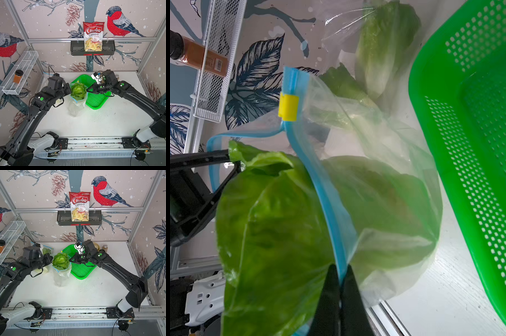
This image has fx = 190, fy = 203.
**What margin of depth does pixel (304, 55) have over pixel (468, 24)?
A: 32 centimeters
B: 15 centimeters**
A

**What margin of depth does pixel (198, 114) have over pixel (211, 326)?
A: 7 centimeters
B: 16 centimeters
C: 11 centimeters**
A

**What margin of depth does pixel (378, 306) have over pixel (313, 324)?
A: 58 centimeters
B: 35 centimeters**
B

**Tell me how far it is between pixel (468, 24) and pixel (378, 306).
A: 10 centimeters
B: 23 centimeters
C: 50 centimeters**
C

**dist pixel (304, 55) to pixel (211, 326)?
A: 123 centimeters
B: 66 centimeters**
B

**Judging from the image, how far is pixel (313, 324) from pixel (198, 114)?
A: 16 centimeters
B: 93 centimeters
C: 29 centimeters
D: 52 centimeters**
D

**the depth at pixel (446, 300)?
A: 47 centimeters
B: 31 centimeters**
B

